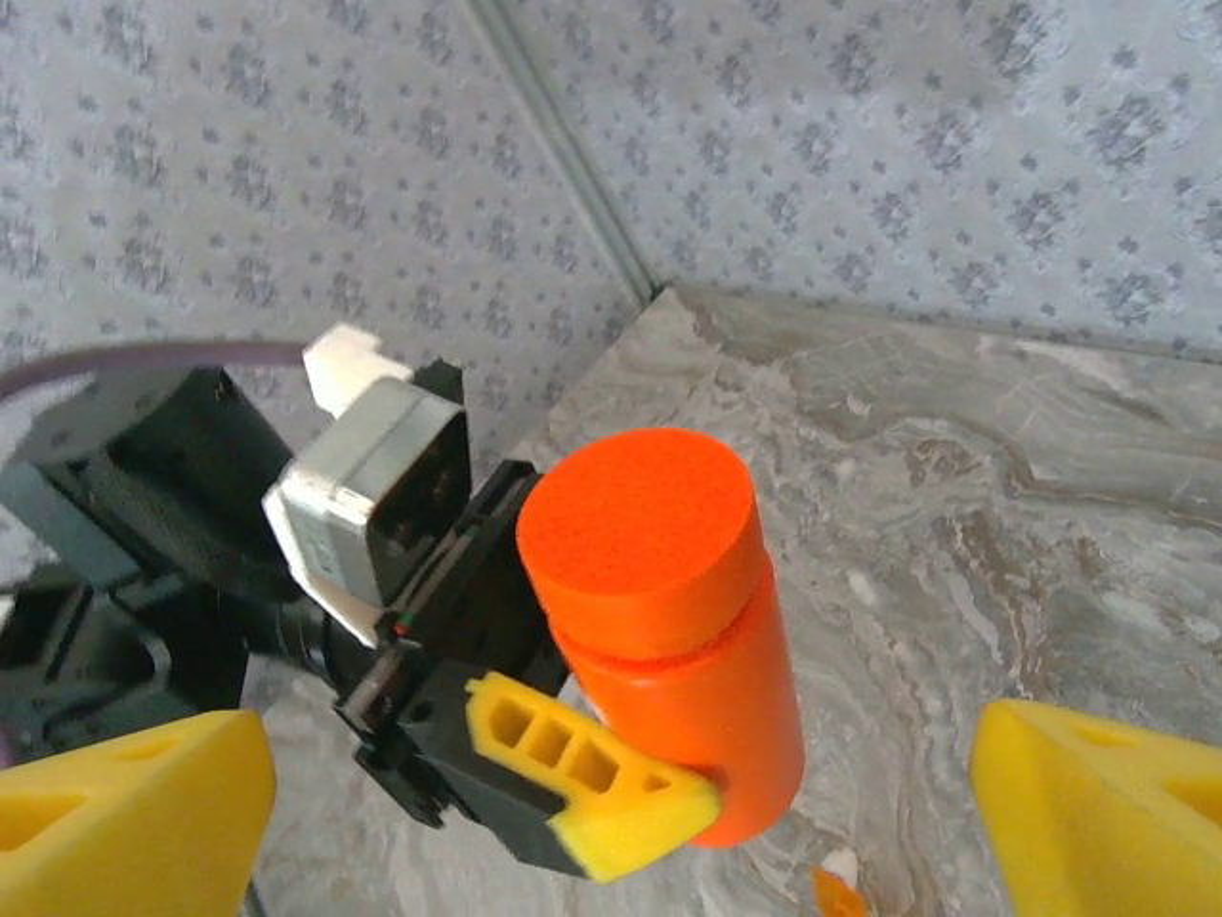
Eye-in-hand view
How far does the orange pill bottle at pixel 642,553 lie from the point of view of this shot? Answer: Looking through the camera, the orange pill bottle at pixel 642,553 is about 5.6 in away.
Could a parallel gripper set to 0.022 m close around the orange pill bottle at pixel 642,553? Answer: no
